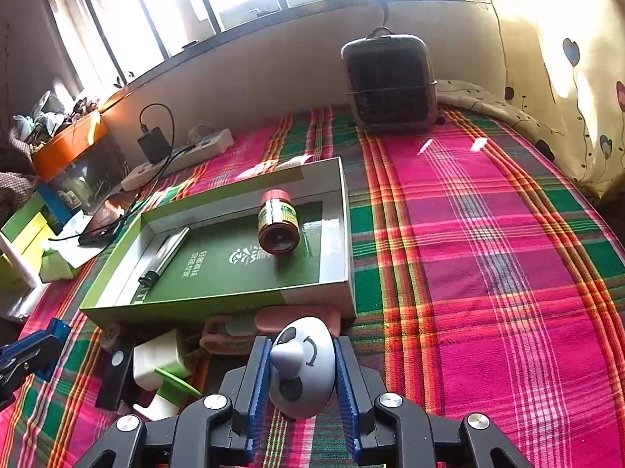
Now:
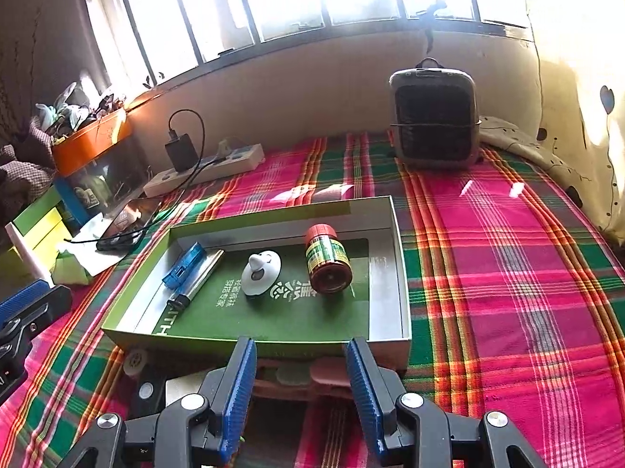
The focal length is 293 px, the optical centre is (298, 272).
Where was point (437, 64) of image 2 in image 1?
[388, 32]
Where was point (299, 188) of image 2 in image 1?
[262, 164]
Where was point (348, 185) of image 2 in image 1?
[308, 156]
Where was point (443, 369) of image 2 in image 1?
[393, 314]
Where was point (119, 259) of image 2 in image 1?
[100, 250]
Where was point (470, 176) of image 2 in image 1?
[430, 135]
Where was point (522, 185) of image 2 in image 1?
[484, 140]
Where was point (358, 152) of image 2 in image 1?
[321, 125]
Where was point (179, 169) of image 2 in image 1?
[153, 161]
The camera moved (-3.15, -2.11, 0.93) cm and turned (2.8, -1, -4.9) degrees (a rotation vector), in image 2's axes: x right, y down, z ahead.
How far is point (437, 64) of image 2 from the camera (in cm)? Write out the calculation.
Same point in image 1: (388, 32)
Lens distortion: too large to triangulate
Depth by eye ≈ 29.2 cm
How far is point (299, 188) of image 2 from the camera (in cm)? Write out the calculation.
Same point in image 1: (262, 164)
Lens distortion: too large to triangulate
Depth by eye ≈ 38.2 cm
